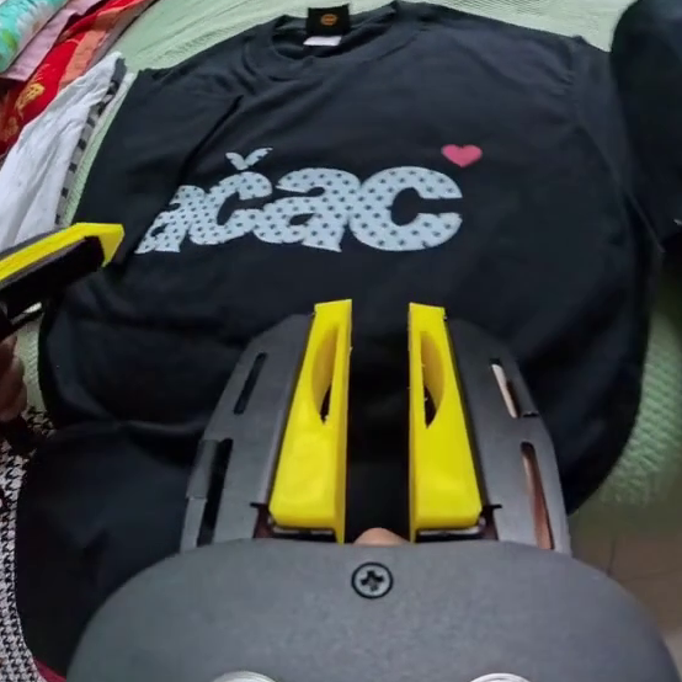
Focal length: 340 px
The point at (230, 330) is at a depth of 20.9 centimeters.
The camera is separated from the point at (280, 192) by 23.6 centimeters.
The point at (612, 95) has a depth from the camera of 16.3 centimeters.
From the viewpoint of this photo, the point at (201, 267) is 23.0 centimeters away.
